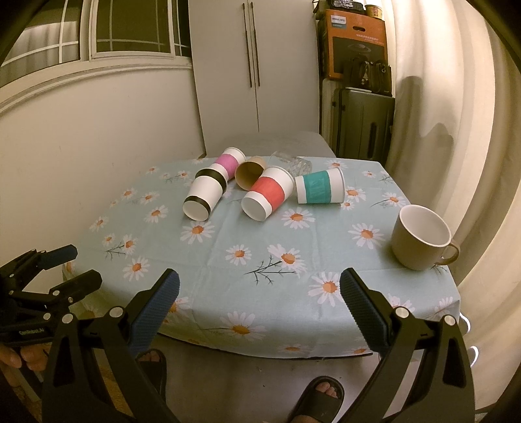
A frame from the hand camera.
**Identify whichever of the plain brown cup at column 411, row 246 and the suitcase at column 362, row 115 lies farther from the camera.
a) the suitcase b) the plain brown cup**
a

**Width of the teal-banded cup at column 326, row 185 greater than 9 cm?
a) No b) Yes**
a

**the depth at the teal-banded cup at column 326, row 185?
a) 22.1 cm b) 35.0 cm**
b

